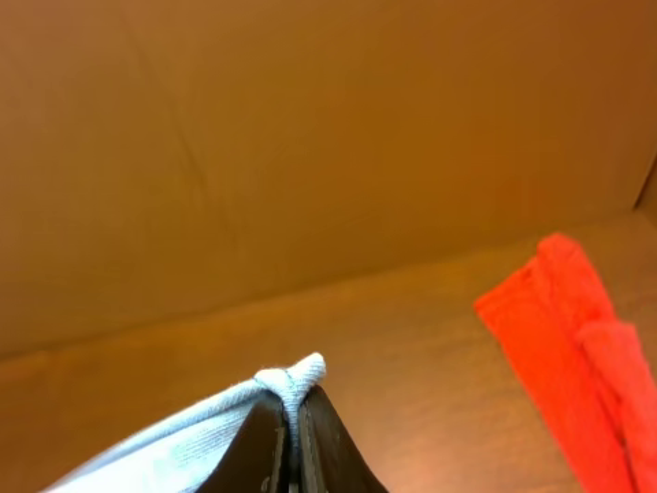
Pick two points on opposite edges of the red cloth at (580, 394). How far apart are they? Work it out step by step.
Physical span ≈ 15.4 cm
Edge pixels: (544, 417), (642, 357)
Span in pixels = √((642 - 544)² + (417 - 357)²) = 115 px
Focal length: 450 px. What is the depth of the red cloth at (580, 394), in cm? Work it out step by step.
Depth = focal length · physical span / span in pixels = 450 · 15.4 / 115 = 60.3 cm
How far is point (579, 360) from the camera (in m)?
0.60
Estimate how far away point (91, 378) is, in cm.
79.8
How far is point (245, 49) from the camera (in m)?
0.49
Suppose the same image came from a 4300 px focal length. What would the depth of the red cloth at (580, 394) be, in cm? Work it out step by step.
Depth = focal length · physical span / span in pixels = 4300 · 15.4 / 115 = 575.8 cm
